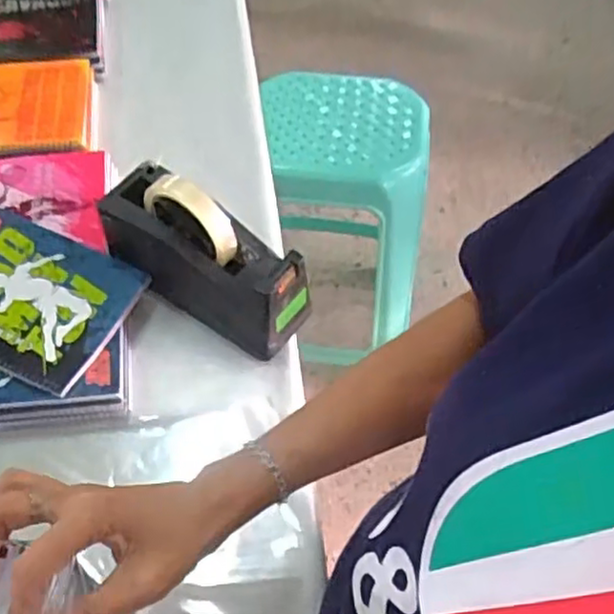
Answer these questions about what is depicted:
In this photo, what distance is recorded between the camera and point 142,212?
0.597 meters

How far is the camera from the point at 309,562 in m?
0.519

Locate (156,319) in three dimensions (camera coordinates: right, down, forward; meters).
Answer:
(-0.142, 0.012, 0.633)

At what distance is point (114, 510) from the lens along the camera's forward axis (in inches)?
13.02

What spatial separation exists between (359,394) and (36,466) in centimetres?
29.4

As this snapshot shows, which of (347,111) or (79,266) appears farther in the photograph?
(347,111)

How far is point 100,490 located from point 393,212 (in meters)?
0.873

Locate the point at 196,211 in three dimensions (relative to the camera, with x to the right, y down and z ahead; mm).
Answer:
(-94, -78, 578)

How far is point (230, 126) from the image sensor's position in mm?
1015

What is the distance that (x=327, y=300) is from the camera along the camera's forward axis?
158.4 cm

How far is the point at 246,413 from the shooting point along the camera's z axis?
58.5 cm

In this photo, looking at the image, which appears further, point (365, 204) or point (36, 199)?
point (365, 204)

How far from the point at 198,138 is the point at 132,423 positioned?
0.531 meters

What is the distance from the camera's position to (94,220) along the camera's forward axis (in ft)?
2.139

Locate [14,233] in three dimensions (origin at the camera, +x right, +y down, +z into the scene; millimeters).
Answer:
(-274, -68, 630)

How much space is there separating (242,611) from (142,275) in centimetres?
30.8

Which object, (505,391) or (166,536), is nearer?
(505,391)

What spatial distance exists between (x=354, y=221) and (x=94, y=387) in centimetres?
98.4

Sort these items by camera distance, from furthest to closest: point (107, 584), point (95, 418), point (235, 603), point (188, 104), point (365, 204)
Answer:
point (365, 204)
point (188, 104)
point (95, 418)
point (235, 603)
point (107, 584)

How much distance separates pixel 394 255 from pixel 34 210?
66.4 centimetres

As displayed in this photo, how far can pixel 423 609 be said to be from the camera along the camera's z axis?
287 mm

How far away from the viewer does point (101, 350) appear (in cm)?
57.2

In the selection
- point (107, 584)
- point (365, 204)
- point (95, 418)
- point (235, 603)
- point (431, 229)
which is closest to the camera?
point (107, 584)
